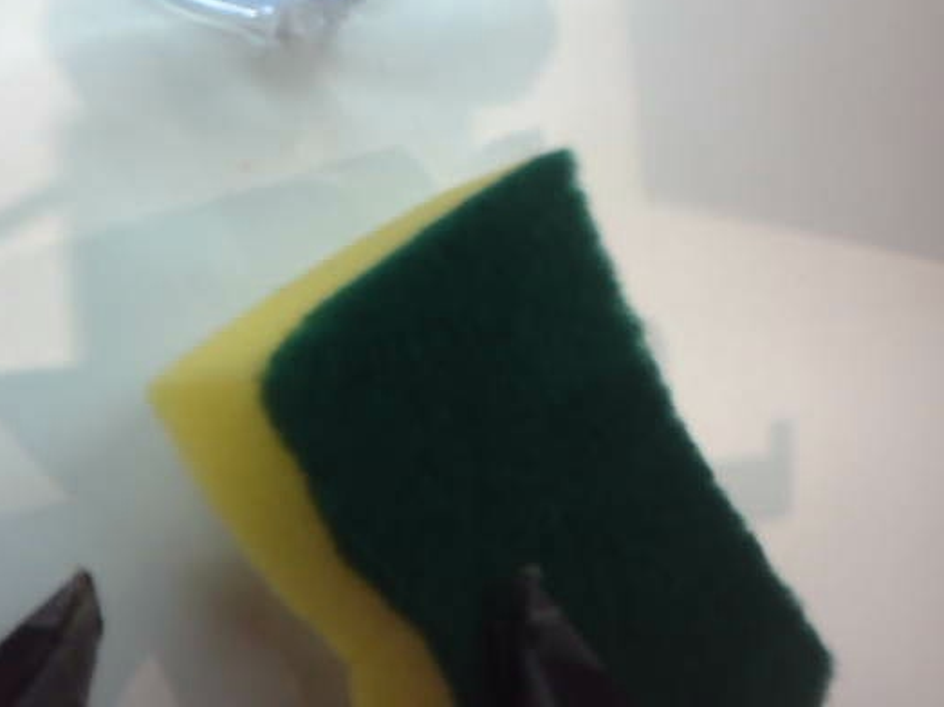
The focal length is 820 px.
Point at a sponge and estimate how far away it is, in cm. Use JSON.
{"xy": [441, 417], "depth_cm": 13.2}
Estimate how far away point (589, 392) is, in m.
0.15
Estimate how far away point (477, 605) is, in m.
0.13
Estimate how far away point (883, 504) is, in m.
0.17
